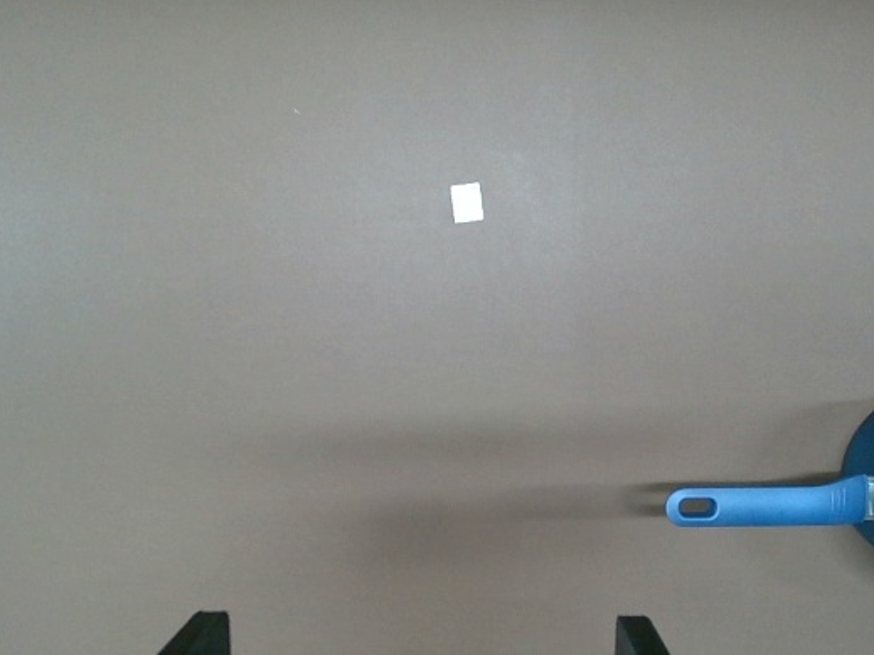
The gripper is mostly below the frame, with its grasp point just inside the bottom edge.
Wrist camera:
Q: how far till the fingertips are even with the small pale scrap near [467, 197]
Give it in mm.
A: Close to 397 mm.
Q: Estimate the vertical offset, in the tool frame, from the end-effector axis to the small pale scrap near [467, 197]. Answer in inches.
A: You'd move 7.1 in up.
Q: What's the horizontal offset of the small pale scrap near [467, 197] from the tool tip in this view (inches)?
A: Something like 0.4 in to the right.
